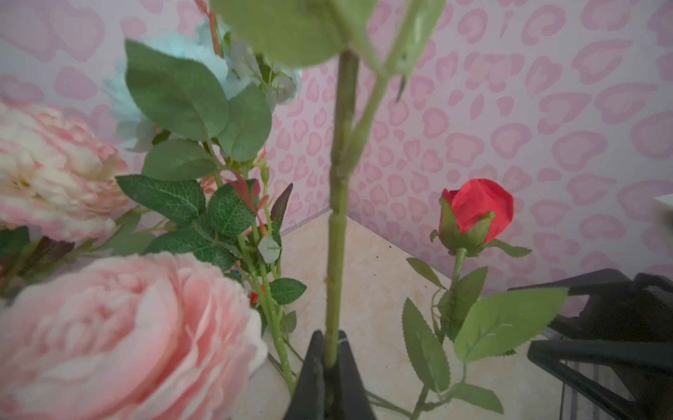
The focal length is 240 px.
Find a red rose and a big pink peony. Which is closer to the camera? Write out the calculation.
Red rose: pixel (480, 197), depth ≈ 20.1 cm
Big pink peony: pixel (61, 194), depth ≈ 11.4 cm
Depths: 11.4 < 20.1
Closer to the camera: big pink peony
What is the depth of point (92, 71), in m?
0.370
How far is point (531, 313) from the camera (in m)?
0.137
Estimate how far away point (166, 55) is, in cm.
8.7
